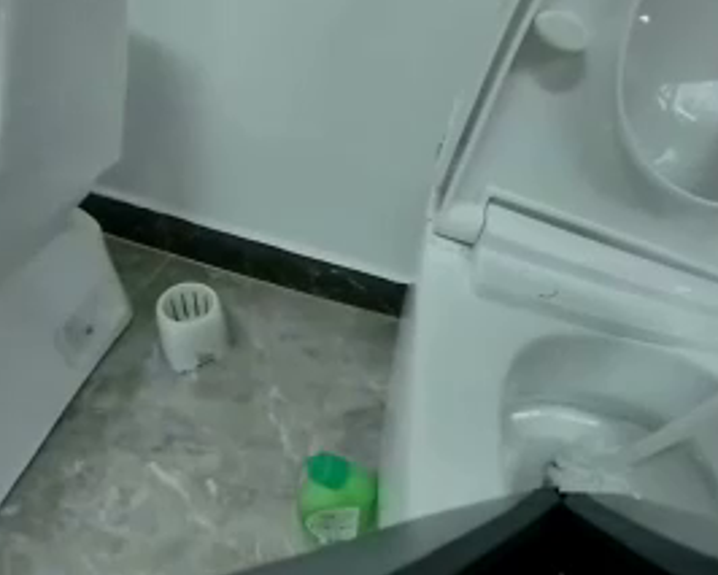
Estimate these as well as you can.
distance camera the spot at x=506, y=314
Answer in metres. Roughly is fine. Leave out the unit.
0.28
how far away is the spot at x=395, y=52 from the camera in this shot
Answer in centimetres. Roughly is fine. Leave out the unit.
55
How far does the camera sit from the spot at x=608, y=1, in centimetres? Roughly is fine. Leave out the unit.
21
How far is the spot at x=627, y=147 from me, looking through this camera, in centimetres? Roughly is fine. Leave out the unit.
25
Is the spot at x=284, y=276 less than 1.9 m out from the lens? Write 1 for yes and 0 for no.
1
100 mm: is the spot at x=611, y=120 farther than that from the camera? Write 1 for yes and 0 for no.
1
